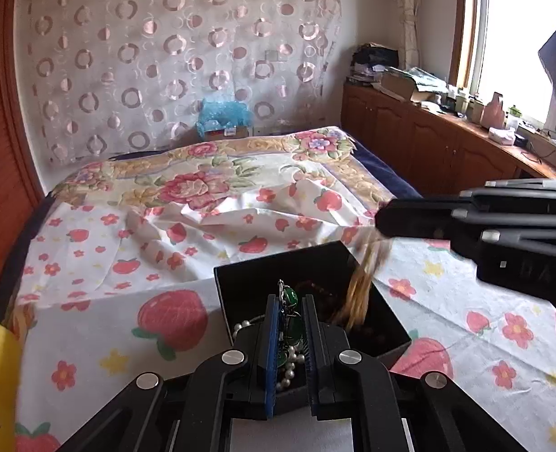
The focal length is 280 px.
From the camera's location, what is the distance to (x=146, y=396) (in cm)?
5.9

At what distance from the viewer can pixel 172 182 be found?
1.043m

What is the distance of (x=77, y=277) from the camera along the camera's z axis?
55.7 centimetres

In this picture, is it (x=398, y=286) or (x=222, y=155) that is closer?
(x=398, y=286)

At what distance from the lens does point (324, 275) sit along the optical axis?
0.921ft

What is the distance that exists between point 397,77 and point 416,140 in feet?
1.458

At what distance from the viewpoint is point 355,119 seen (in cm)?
200.3

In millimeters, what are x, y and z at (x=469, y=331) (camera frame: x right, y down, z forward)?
(211, 116, 238)

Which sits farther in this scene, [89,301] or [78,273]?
[78,273]

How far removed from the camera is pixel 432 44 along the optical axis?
1475 mm

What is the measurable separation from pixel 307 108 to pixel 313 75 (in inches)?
10.56

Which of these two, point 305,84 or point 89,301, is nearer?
point 89,301

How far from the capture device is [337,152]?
4.130 feet

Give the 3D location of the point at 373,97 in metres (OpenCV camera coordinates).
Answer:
(0.670, -0.925, 1.753)

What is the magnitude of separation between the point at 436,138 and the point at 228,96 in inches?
55.57

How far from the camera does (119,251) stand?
0.706 metres

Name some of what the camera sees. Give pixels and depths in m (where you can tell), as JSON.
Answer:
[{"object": "strawberry-print sheet", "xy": [165, 315], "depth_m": 0.260}, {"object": "white pearl strand", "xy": [287, 367]}, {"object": "wooden cabinet", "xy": [427, 148], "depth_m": 1.412}, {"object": "window", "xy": [517, 30]}, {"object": "green-stone pendant", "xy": [290, 297], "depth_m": 0.120}, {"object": "black jewelry box", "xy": [368, 326], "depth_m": 0.226}]

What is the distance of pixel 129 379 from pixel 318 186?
69.8 cm
